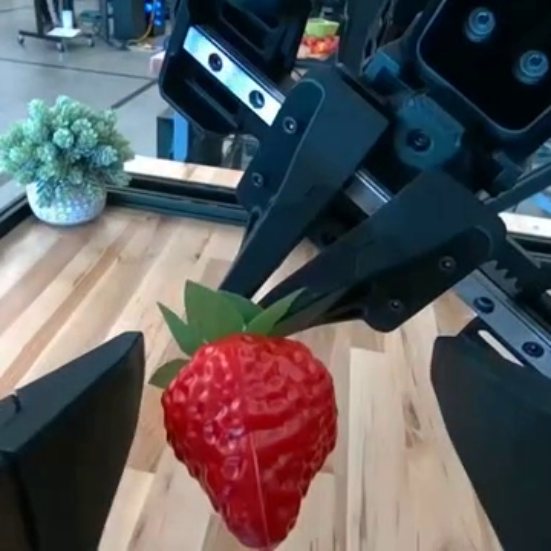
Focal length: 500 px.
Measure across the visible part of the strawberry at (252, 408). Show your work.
Real size: about 3.2 cm
Endpoints: (165, 434), (333, 385)
Apparent size = sqrt((333 - 165)^2 + (434 - 385)^2) = 175 px
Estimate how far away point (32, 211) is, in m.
0.636
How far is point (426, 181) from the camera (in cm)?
13.5
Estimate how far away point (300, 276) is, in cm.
12.4
